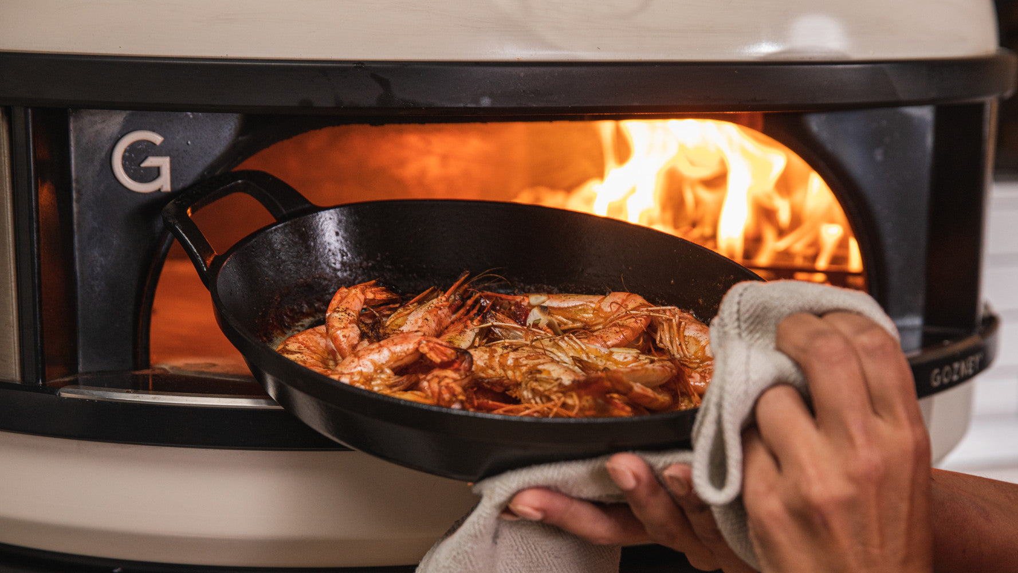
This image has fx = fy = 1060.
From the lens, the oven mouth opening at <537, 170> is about 27.6 inches away.
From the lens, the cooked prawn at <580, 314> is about 22.0 inches away.
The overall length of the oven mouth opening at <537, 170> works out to 16.1 inches.
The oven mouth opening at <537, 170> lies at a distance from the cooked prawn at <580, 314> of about 6.7 inches.
